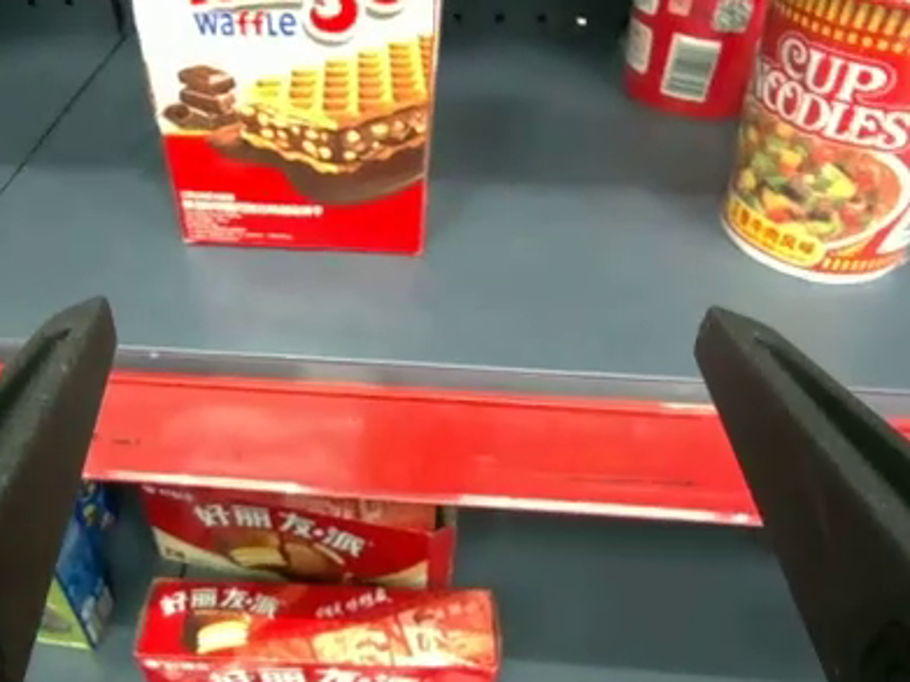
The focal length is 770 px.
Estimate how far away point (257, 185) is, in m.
0.294
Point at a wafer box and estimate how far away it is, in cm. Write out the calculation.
Position in the image: (285, 15)
Edges: (152, 91), (431, 91)
Apparent span = 431 − 152 = 279 px
True span ≈ 10.0 cm
Depth = focal length × true span / apparent span = 770 × 10.0 / 279 = 27.6 cm
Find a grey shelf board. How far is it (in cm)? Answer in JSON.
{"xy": [564, 282], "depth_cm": 28.9}
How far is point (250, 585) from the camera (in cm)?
53.7
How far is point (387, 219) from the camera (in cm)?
29.7
